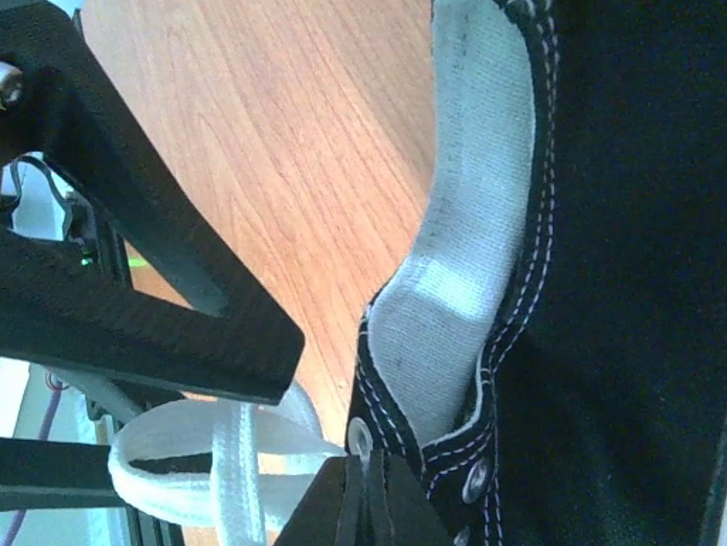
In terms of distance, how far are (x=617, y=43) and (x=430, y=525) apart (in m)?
0.076

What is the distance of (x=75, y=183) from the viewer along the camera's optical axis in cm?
10.5

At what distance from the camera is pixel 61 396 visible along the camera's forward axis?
469 mm

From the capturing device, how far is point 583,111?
0.092 m

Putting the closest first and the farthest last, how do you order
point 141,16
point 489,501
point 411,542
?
point 411,542 < point 489,501 < point 141,16

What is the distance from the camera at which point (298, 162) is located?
233mm

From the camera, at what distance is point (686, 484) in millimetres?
93

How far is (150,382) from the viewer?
3.31 inches

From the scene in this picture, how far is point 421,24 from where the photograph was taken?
18.7 centimetres

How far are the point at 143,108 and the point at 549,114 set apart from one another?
0.347 metres

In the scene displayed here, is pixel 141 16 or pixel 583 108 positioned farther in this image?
pixel 141 16

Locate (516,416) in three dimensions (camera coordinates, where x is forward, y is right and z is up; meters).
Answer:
(0.113, 0.031, -0.029)

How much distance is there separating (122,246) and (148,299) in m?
0.346

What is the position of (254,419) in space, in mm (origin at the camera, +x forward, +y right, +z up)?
(104, -21, -28)

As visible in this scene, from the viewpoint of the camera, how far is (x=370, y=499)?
77 mm

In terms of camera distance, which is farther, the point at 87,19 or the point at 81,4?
the point at 81,4

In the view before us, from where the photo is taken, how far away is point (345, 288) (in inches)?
8.05

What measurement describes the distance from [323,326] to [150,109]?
23.3cm

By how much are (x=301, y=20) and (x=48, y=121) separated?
165 millimetres

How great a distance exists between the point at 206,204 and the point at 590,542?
0.244 metres

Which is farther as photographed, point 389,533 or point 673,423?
point 673,423

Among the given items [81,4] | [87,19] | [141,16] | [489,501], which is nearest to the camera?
[489,501]

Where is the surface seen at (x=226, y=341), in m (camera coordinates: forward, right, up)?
(0.088, -0.022, -0.011)
